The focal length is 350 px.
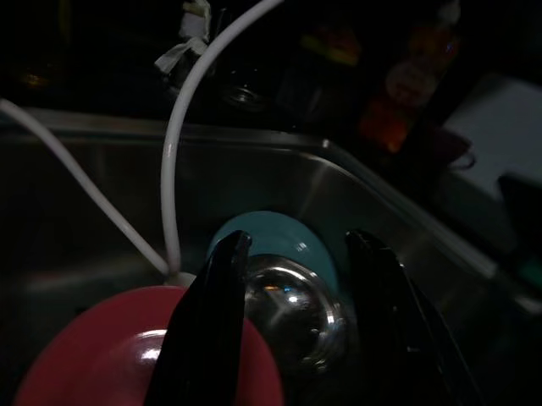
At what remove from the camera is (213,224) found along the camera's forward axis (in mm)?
510

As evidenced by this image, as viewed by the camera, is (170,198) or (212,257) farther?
(170,198)

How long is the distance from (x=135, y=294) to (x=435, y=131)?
52.4cm

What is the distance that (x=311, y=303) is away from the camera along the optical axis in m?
0.469

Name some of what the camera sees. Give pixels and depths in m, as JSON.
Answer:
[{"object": "teal plate", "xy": [272, 233], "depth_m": 0.558}, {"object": "steel bowl", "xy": [291, 309], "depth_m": 0.459}]

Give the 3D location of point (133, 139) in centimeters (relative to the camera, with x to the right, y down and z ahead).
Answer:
(-14.6, -6.4, 36.9)

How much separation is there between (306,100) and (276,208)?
0.179 m

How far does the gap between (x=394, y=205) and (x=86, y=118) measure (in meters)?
0.399

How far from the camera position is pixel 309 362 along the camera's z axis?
43.3cm

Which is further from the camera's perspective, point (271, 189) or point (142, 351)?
point (271, 189)

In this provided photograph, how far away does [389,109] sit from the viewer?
565 mm

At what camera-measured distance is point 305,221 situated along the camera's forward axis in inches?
23.09

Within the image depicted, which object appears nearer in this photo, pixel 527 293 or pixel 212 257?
pixel 212 257

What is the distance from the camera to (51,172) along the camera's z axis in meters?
0.323

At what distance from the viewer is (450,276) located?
1.412 feet

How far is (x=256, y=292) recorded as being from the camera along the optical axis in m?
0.446

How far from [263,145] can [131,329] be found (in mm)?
293

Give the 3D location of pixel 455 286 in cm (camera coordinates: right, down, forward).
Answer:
(22.8, 10.6, 42.5)
